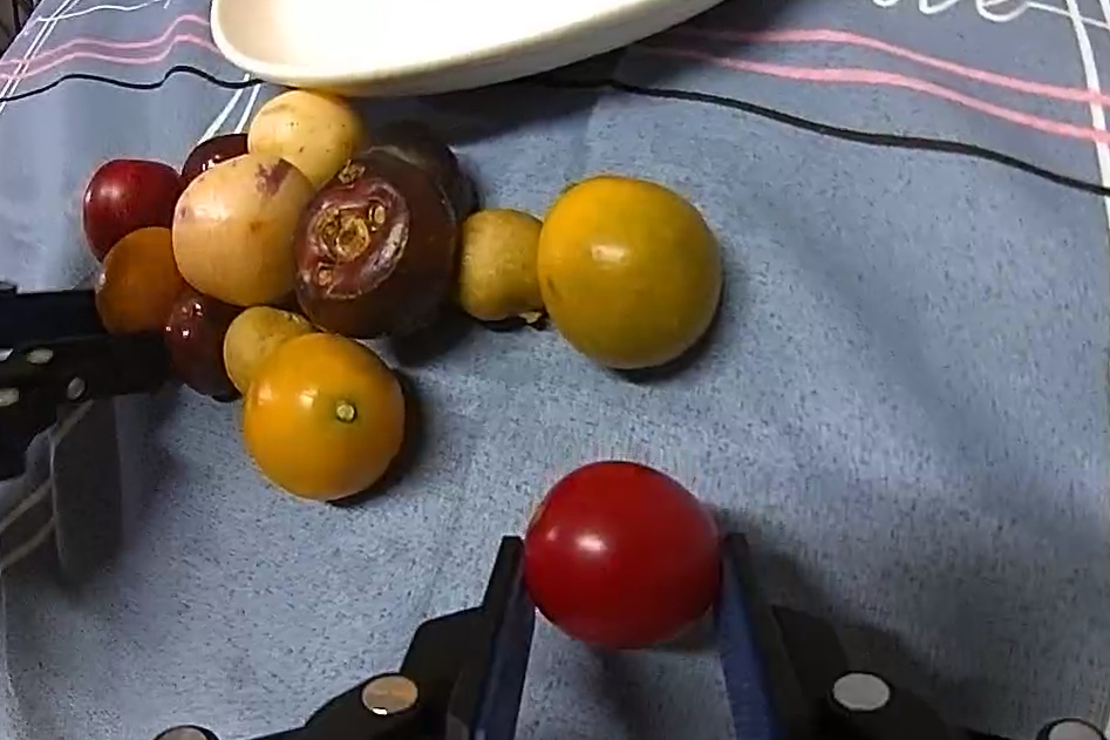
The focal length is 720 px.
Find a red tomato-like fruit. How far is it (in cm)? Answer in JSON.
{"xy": [621, 543], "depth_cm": 10.2}
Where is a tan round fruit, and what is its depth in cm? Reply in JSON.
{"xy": [497, 273], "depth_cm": 15.9}
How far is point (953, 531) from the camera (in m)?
0.130
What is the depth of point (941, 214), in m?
0.159
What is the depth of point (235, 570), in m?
0.160
